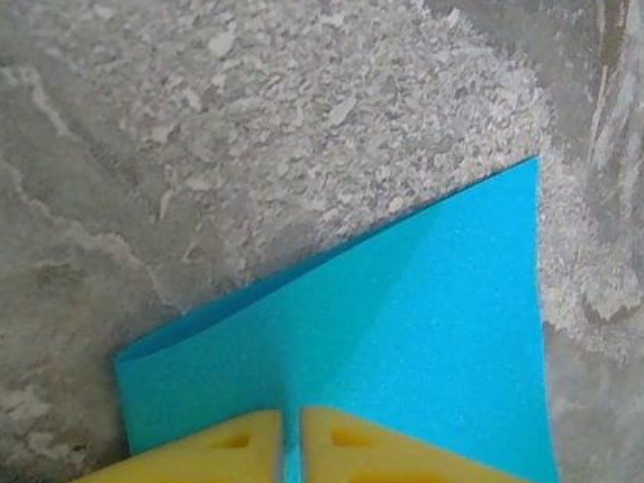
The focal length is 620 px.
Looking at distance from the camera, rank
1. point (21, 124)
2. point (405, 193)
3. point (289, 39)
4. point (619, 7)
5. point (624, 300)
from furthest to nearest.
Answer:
point (624, 300), point (619, 7), point (405, 193), point (289, 39), point (21, 124)

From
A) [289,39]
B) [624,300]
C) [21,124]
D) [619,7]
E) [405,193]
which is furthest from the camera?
[624,300]

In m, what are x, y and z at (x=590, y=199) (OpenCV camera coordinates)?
(0.064, -0.010, 0.152)

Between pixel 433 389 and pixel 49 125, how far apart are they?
87mm

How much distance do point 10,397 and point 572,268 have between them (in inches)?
5.12

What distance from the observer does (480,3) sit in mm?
108

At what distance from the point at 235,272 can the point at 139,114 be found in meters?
0.026

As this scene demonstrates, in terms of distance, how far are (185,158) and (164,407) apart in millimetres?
32

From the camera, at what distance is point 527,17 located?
0.119 m

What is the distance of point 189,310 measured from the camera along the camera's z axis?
8.0 cm

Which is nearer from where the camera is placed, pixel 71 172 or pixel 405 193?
pixel 71 172

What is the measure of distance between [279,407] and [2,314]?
44 mm

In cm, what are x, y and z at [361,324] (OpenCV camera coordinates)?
(0.6, 1.4, 10.3)

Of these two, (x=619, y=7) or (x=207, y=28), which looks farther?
(x=619, y=7)

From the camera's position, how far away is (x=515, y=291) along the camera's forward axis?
0.135 m

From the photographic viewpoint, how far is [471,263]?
121 millimetres

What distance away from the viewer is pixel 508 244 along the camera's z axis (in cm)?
12.9

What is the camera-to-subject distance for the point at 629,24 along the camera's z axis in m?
0.148

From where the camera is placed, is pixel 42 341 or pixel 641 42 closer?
pixel 42 341

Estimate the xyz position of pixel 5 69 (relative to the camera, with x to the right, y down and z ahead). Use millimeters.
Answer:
(-32, -17, 58)

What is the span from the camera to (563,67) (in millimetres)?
132

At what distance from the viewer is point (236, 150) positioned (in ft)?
0.261
